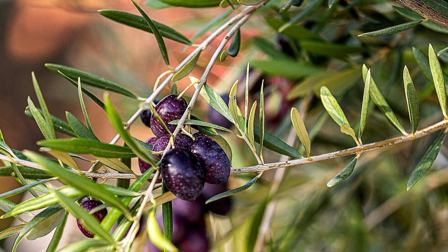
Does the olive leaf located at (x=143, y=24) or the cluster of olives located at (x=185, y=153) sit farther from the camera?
olive leaf
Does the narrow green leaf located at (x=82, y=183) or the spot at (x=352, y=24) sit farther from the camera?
spot at (x=352, y=24)
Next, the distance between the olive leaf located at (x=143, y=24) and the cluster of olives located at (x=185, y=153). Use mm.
89
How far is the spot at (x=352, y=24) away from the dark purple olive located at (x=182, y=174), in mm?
173
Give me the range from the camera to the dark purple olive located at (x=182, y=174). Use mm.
205
